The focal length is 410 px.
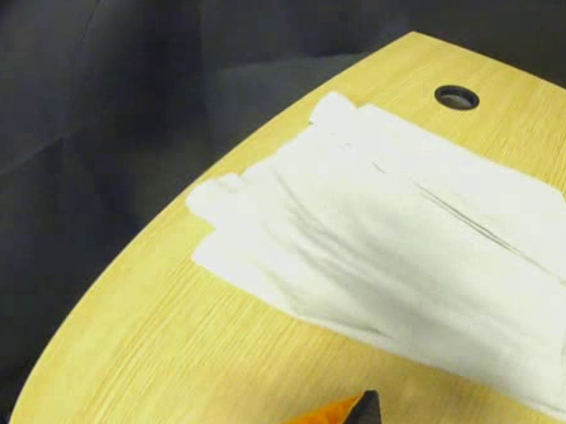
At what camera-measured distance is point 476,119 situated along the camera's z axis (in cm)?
30.7

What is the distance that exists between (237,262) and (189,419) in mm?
99

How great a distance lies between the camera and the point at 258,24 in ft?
1.45

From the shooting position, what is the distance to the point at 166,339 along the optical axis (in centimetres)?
20.6

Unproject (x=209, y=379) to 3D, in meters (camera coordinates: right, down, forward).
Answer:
(-0.045, 0.090, 0.189)

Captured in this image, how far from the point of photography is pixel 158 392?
0.19m

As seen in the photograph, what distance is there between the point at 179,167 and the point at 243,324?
17.16 inches

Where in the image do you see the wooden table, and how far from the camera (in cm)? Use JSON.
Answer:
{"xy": [176, 376], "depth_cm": 19.2}

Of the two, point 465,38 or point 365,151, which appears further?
point 465,38

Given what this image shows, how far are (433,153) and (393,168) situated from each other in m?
0.04

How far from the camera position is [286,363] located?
0.621ft

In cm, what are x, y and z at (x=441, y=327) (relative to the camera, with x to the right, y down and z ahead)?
(7.6, 6.6, 18.3)

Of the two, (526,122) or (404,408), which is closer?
(404,408)

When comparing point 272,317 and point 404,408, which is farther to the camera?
point 272,317

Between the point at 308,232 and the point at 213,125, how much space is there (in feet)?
1.19

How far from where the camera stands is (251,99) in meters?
0.52

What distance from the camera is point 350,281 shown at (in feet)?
0.68

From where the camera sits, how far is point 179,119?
53.7 cm
